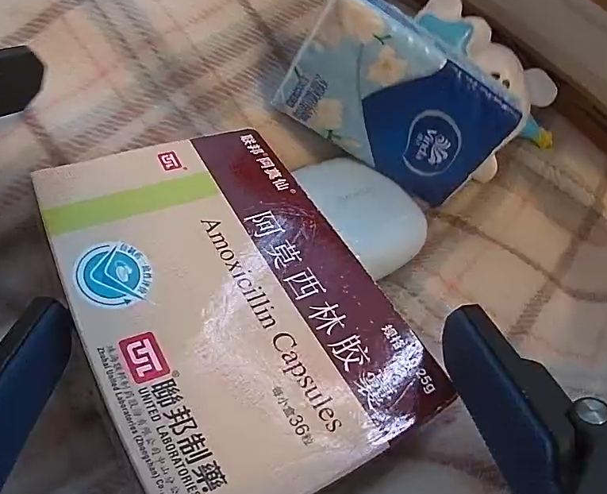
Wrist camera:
distance camera the spot at pixel column 28, row 154
[cm] Use a full sentence.
Relative to the camera, the spot at pixel column 28, row 154 sits at a depth of 13.0 centimeters.

So how far away from us is the spot at pixel column 94, row 441 in this picture? [cm] Use a full sentence.
In camera coordinates, the spot at pixel column 94, row 441 has a depth of 11.4 centimeters.

Say which is more distant from the camera: the spot at pixel column 303, row 320 or the spot at pixel column 179, row 148. Use a full sentence.
In this photo, of the spot at pixel column 303, row 320 and the spot at pixel column 179, row 148, the more distant one is the spot at pixel column 179, row 148.

The spot at pixel column 420, row 441 and the spot at pixel column 182, row 424: which one is nearer to the camera? Use a full sentence.
For the spot at pixel column 420, row 441 versus the spot at pixel column 182, row 424, closer to the camera is the spot at pixel column 182, row 424.

